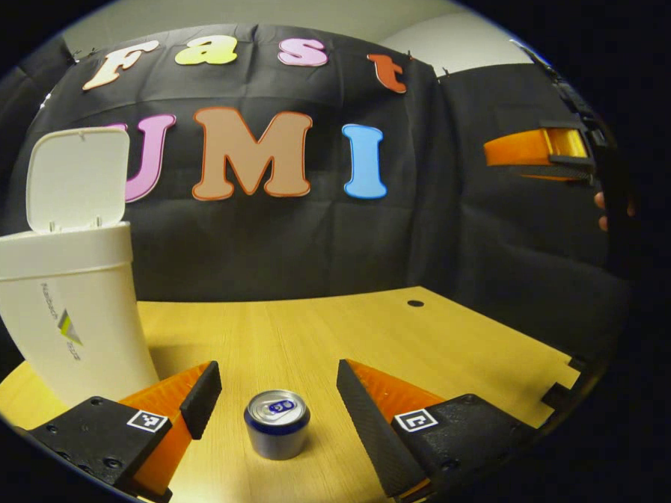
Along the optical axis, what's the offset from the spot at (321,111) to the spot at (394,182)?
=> approx. 11.6 cm
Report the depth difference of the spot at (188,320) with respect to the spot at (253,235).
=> approx. -12.6 cm
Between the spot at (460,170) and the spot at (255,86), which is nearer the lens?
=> the spot at (255,86)
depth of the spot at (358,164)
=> approx. 67.1 cm
